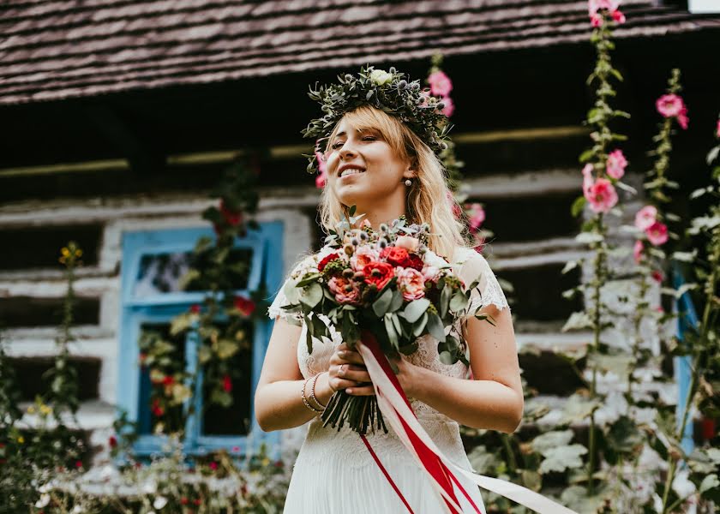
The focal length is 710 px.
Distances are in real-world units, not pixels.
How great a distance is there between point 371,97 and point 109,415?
372cm

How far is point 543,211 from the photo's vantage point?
4.59m

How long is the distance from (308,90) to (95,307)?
225cm

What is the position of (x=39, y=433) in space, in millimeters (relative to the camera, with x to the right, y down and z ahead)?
(-2047, 1129, 4504)

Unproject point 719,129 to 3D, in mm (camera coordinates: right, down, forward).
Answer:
(1725, -611, 3389)

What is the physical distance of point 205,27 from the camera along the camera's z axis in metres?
5.27

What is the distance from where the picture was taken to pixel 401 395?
166 centimetres

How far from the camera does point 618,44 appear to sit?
3982 mm

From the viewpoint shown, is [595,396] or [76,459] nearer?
[595,396]

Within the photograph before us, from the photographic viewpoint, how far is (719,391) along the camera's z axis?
3.47m

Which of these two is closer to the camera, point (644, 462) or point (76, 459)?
point (644, 462)

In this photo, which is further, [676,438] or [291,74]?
[291,74]

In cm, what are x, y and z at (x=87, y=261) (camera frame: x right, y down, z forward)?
(-204, 4, 528)

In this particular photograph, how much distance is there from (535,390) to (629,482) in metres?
0.73

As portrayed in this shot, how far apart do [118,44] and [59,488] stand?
3178mm

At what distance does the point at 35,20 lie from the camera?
5.99 metres

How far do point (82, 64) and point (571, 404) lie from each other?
13.3 feet

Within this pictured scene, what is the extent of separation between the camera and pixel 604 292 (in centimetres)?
430

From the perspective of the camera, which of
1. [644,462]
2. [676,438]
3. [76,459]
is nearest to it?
[676,438]

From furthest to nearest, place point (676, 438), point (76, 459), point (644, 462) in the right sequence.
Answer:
point (76, 459), point (644, 462), point (676, 438)

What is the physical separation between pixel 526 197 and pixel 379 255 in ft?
10.3

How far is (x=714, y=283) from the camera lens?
3404 mm

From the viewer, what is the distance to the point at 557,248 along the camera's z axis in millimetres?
4520
